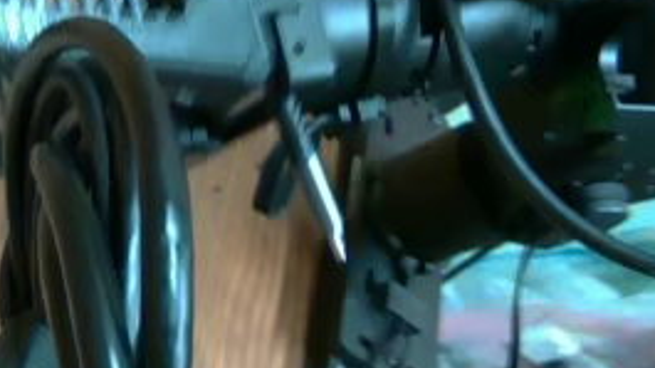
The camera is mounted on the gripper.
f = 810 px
The distance between the lens and the spot at (114, 3) is 6.6 in.
The spot at (268, 109) is at a depth of 8.4 in.
The photo places the spot at (463, 87) at a depth of 10.1 in.
Comparing the spot at (604, 300) with the spot at (416, 139), the nearer to the camera is the spot at (416, 139).
The straight-line distance between the spot at (114, 3) and the spot at (416, 139) is 14.5 in.
From the look of it, the spot at (384, 60) is 9.4 in from the camera.
Measured in 3D, the distance from the spot at (384, 60) to the spot at (161, 139) is 6.2 in.
